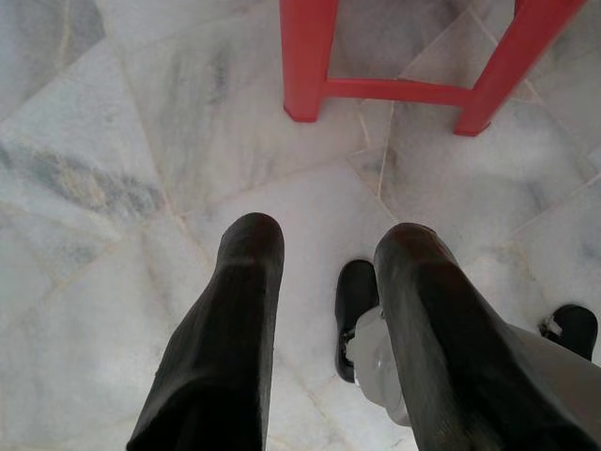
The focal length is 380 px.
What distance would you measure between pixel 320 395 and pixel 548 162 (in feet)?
1.806

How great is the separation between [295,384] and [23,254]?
0.549 meters

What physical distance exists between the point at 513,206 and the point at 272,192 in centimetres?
40.8

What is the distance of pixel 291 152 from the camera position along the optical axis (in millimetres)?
660

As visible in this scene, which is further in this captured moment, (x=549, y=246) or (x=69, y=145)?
(x=69, y=145)

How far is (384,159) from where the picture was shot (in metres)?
0.650

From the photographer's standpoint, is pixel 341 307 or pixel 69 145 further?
pixel 69 145

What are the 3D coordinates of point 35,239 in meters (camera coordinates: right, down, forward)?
(-0.489, 0.024, 0.695)

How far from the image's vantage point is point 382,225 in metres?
0.646

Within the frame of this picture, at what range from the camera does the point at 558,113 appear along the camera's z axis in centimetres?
63.6

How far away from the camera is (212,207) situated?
2.191 feet

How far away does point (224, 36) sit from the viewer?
2.230 ft

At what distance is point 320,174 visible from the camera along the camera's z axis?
0.655 m

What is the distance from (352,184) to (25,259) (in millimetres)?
609

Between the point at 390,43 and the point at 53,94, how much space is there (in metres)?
0.623

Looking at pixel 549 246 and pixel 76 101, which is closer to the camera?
pixel 549 246

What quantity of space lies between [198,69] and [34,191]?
0.378 m

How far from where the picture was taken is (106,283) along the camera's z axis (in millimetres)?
679

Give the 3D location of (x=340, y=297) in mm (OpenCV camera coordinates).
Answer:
(63, 118, 625)

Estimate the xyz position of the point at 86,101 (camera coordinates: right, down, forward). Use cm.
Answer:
(-39.6, -23.0, 69.7)

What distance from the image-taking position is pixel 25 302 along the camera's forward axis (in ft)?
2.270
